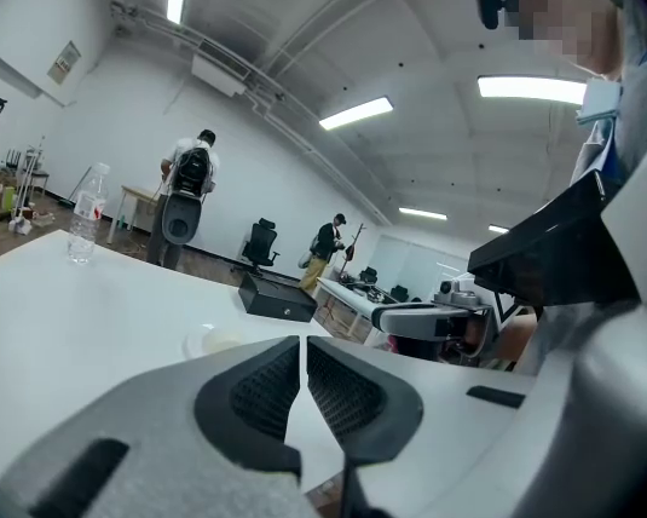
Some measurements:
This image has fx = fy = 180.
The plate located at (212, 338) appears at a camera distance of 0.30 m.
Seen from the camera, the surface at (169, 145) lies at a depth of 1.94 m.
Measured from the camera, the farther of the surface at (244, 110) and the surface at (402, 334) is the surface at (244, 110).
